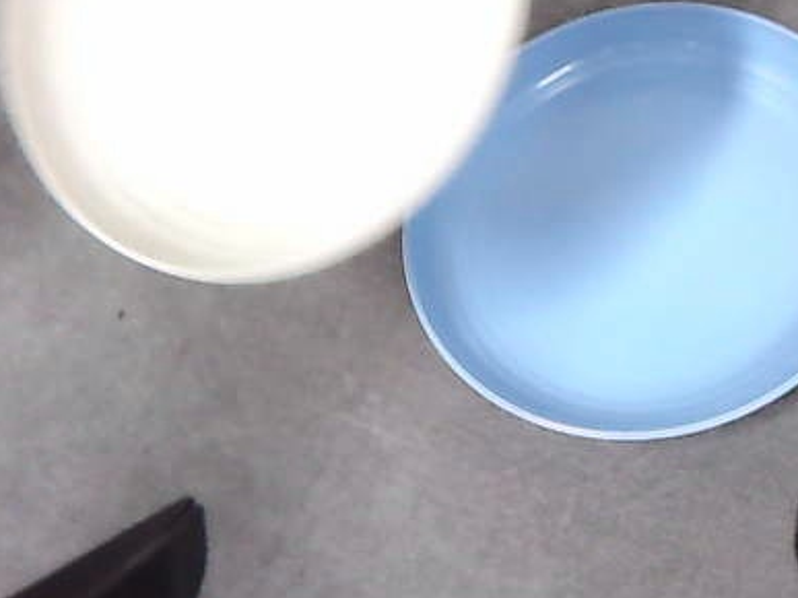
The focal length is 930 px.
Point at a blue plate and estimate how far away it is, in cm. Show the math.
Position in the image: (656, 244)
Endpoints: (535, 422), (791, 32)
Size in pixels = √((791 - 535)² + (422 - 32)²) = 467 px
Real size ≈ 19.7 cm
Depth = focal length · real size / size in pixels = 930 · 19.7 / 467 = 39.2 cm
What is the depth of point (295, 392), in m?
0.41
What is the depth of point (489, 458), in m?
0.38
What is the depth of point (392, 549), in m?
0.37
